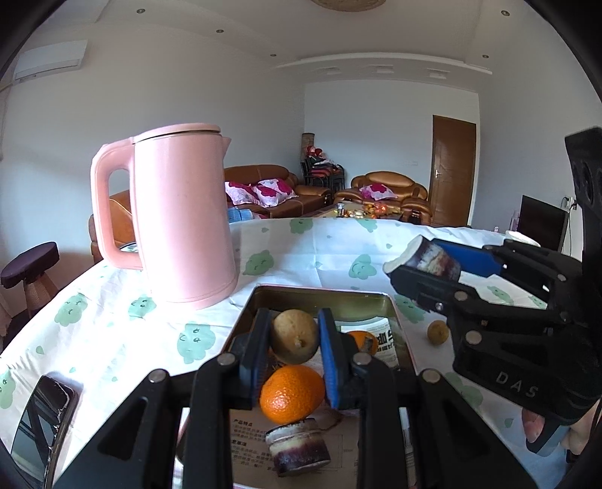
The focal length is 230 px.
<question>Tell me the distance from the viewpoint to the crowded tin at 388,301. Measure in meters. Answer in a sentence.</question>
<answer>In this image, the depth of the crowded tin at 388,301 is roughly 0.228 m.</answer>
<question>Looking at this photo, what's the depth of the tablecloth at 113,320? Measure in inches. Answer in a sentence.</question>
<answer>The distance between the lens and the tablecloth at 113,320 is 9.1 in.</answer>
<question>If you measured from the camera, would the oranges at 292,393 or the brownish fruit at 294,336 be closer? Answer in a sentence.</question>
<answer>Measured from the camera, the closer of the oranges at 292,393 and the brownish fruit at 294,336 is the brownish fruit.</answer>
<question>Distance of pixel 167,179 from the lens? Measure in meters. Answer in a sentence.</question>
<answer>The camera is separated from pixel 167,179 by 0.215 m.</answer>
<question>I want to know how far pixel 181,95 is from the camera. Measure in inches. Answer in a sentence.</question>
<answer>From the viewpoint of this photo, pixel 181,95 is 76.3 in away.</answer>
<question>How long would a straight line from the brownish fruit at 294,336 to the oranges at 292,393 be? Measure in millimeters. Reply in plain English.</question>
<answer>Straight-line distance, the brownish fruit at 294,336 to the oranges at 292,393: 56 mm.</answer>
